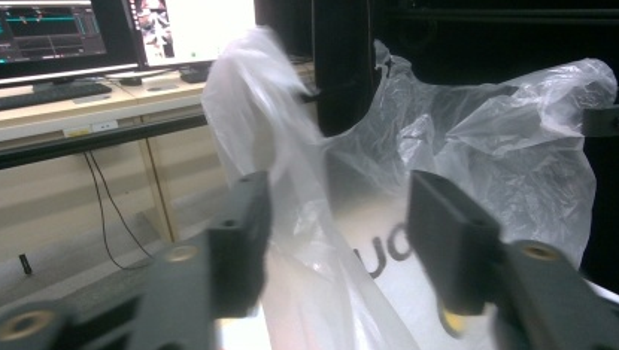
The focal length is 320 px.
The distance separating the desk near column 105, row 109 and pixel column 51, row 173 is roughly 30 centimetres.
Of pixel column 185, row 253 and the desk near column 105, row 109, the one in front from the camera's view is pixel column 185, row 253.
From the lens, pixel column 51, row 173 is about 116 centimetres away.
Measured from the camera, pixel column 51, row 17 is 128 centimetres away.
